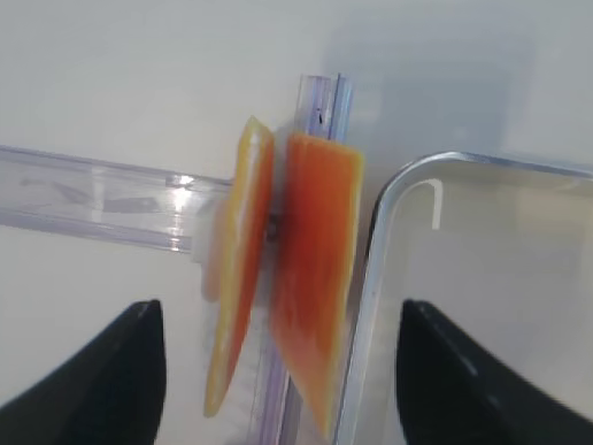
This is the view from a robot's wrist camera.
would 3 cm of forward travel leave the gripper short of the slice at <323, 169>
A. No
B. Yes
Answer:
B
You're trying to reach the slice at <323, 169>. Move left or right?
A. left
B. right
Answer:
B
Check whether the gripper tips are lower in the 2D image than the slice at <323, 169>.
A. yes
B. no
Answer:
A
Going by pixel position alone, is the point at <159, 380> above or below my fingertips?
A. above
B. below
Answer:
B
